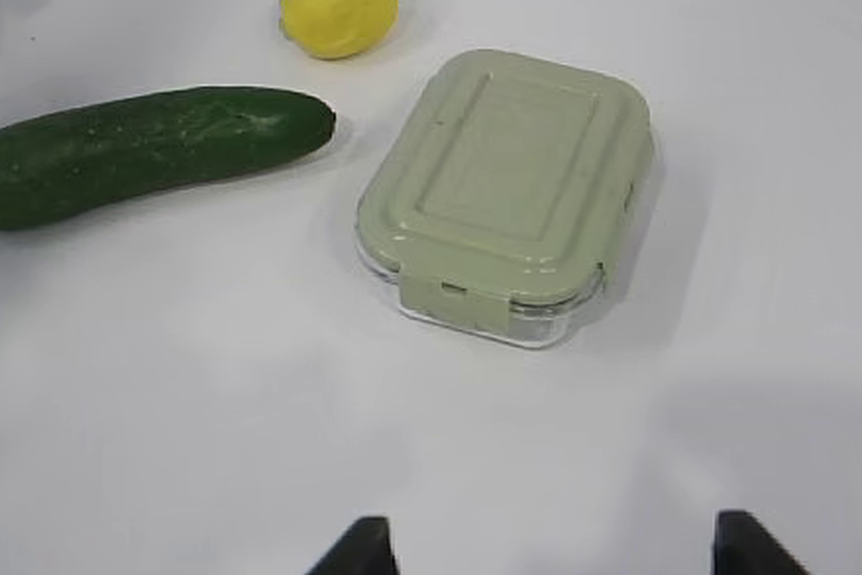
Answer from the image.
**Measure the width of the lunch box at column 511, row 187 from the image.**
~0.106 m.

